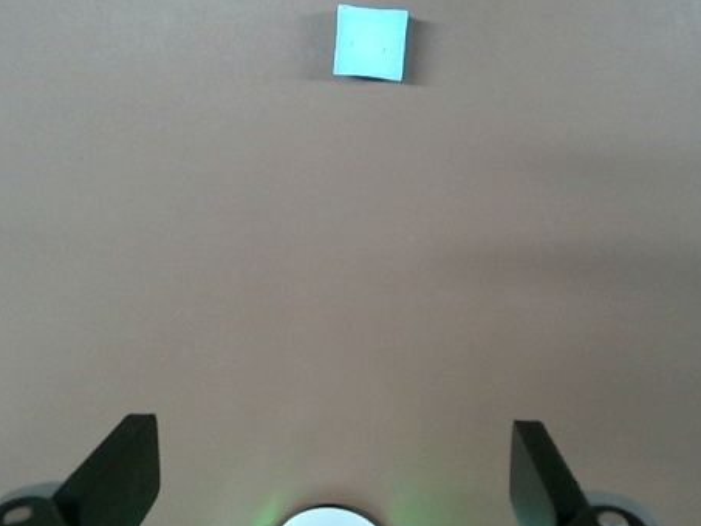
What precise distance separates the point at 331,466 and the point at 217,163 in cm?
37.2

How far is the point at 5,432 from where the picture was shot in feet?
2.421

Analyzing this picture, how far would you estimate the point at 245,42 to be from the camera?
57.6 centimetres

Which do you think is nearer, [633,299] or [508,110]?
[508,110]

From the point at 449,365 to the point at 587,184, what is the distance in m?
0.242

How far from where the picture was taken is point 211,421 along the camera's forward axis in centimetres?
71.0

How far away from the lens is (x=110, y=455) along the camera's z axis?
0.131 metres

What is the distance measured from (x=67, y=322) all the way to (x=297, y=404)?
0.274 meters

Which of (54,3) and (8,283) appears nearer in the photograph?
(54,3)

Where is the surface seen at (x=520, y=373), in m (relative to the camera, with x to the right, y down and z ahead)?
(0.187, 0.121, 0.659)

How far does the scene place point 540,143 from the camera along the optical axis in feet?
1.907

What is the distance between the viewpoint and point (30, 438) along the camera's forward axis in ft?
2.422

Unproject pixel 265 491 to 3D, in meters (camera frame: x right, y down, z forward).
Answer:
(-0.101, 0.272, 0.735)

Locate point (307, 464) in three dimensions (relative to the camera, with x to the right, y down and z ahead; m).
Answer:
(-0.050, 0.236, 0.718)

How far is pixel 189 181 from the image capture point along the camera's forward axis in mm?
624

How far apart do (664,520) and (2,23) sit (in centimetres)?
90.0

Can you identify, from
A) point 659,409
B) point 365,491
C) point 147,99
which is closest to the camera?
point 147,99

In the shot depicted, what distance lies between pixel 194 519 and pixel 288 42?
0.573 meters

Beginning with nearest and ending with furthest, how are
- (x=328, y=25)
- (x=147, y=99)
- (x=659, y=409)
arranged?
(x=328, y=25)
(x=147, y=99)
(x=659, y=409)

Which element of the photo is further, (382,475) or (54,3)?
(382,475)

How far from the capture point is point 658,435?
2.191 feet

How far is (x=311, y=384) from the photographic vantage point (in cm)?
68.4

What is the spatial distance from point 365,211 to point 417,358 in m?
0.174
